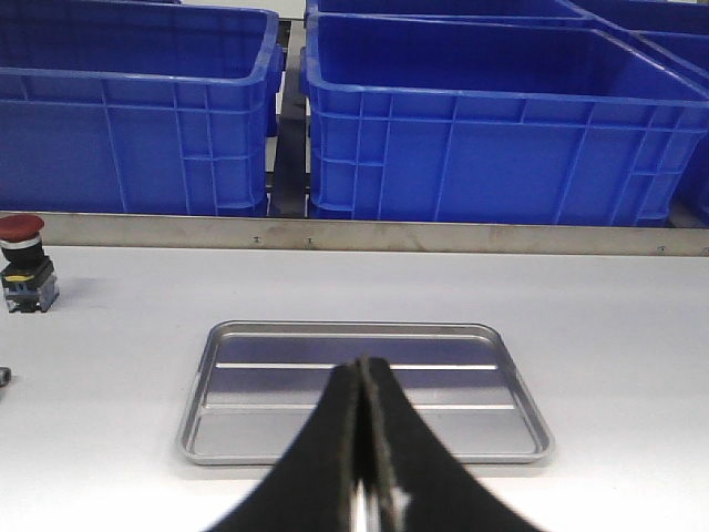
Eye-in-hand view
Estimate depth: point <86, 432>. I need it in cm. 35
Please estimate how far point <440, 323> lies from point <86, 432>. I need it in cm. 28
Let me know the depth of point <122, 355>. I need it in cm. 42
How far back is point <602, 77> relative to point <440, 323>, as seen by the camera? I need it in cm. 29
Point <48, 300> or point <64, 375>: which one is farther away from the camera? point <48, 300>
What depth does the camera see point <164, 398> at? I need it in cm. 38
